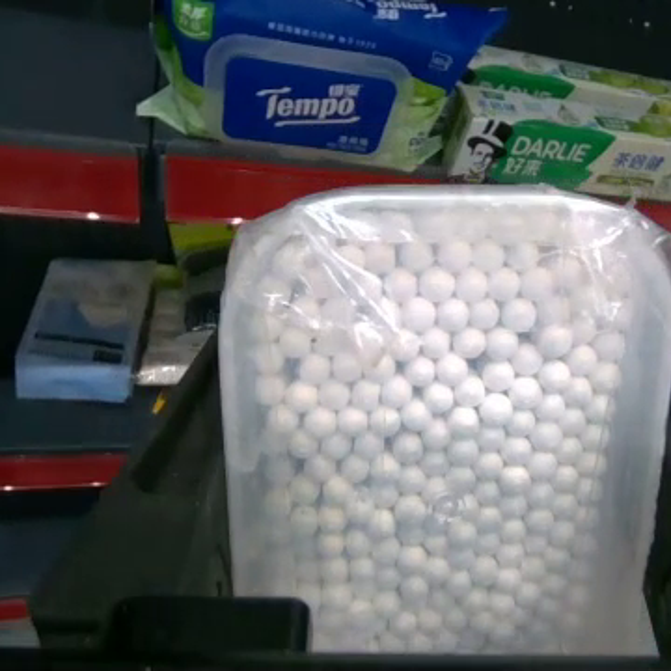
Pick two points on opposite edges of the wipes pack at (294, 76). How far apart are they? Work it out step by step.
True span ~ 16.6 cm
Opposite edges: (165, 68), (451, 87)
Span in the image = sqrt((451 - 165)**2 + (87 - 68)**2) = 287 px
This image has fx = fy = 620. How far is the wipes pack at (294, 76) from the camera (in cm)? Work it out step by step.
Distance from the camera = focal length * true span / span in the image = 620 * 16.6 / 287 = 35.9 cm
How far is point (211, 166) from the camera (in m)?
0.384
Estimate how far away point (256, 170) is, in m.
0.390
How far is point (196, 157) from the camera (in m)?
0.380
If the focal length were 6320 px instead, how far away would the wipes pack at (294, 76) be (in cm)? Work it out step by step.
Distance from the camera = focal length * true span / span in the image = 6320 * 16.6 / 287 = 365.5 cm
